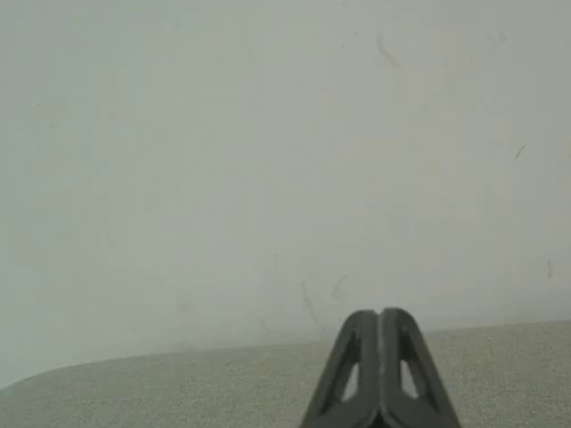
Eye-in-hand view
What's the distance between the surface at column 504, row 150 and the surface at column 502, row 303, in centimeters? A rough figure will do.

~16 centimeters

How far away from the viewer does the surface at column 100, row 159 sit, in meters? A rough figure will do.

~0.54 meters

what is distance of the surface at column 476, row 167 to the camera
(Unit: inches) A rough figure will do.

~19 inches

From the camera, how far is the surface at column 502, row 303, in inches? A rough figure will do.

~21 inches

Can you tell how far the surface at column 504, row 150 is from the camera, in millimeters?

~467 millimeters

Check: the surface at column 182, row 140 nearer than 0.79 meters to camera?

Yes

